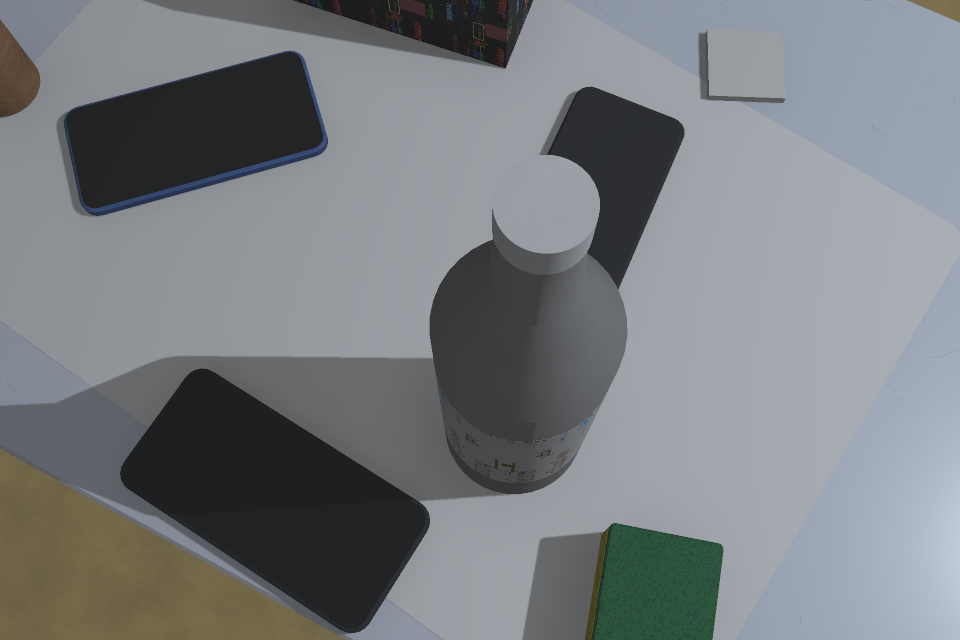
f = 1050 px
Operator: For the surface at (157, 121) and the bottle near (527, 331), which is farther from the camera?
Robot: surface at (157, 121)
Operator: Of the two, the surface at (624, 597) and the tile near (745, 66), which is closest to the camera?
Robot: surface at (624, 597)
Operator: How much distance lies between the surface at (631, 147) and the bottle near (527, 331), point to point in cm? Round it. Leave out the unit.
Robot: 30
